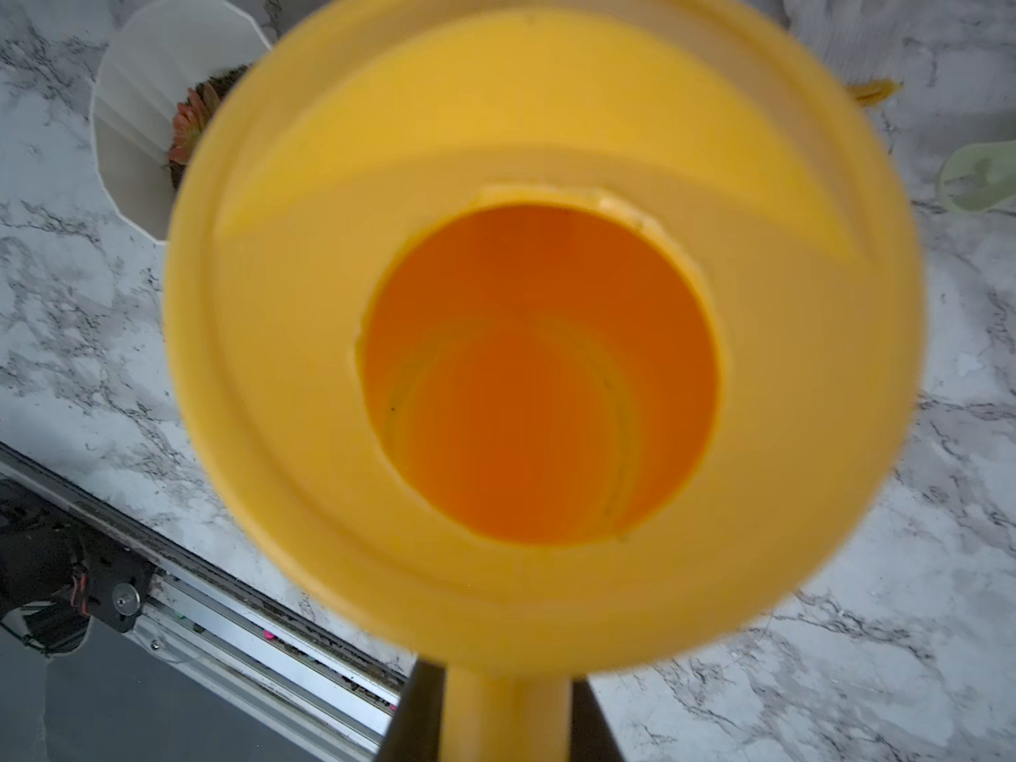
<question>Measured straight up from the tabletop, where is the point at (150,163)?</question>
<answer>around 4.1 inches</answer>
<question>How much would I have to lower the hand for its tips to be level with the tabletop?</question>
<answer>around 10.6 inches</answer>
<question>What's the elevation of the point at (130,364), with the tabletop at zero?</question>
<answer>around 0.0 inches</answer>
